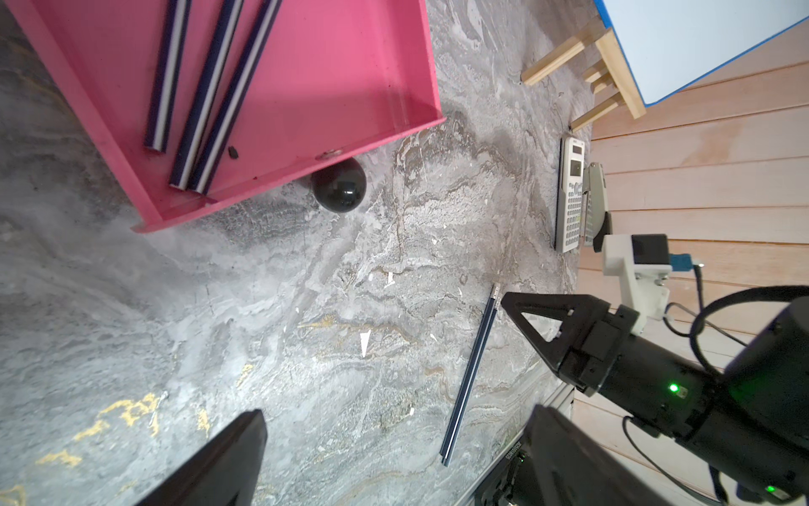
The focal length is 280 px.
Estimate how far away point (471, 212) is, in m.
0.292
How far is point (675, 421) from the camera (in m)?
0.199
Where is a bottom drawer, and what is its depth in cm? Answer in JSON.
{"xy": [306, 87], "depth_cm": 15.4}
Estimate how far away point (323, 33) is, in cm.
15.6
